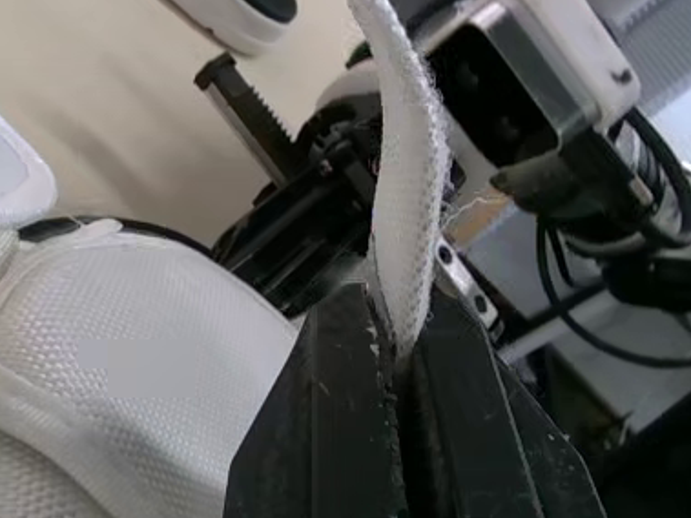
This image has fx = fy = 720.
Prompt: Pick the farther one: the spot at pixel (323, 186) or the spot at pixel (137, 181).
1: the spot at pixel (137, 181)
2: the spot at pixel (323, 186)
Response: 1

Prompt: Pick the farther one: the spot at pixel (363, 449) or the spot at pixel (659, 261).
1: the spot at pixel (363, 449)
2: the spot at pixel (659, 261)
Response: 2

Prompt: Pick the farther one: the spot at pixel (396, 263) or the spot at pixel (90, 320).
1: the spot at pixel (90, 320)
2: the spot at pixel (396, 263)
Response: 1

